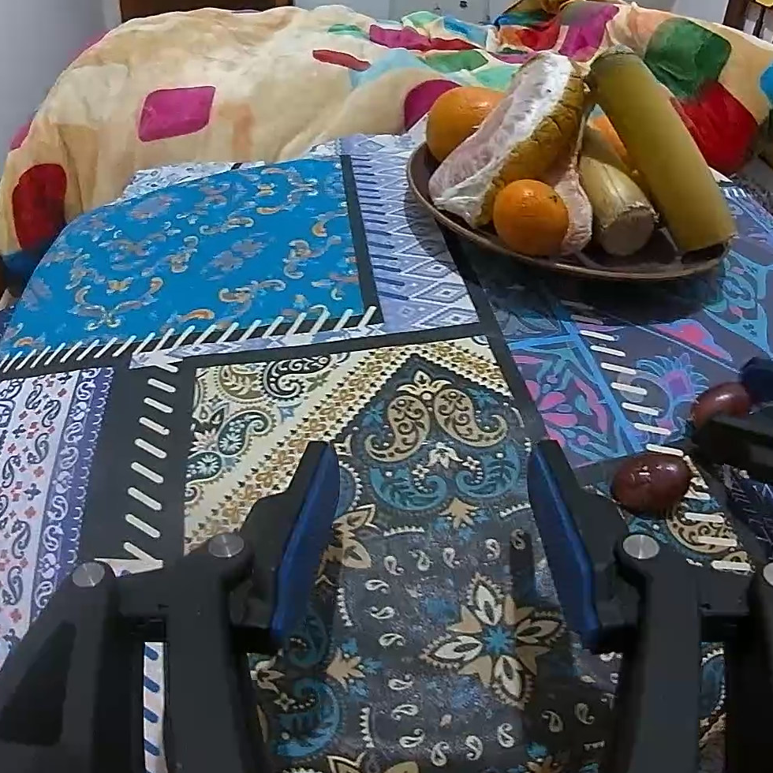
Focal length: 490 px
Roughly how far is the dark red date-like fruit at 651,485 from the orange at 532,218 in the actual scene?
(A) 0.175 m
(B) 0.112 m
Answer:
(B)
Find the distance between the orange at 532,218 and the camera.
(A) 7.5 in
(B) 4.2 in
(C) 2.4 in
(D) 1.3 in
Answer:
(A)
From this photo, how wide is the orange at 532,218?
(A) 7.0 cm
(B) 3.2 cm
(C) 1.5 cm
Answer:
(B)
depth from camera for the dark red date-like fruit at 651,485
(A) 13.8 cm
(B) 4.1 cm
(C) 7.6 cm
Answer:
(A)
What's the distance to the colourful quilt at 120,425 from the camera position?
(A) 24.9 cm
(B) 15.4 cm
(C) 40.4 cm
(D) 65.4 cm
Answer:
(B)
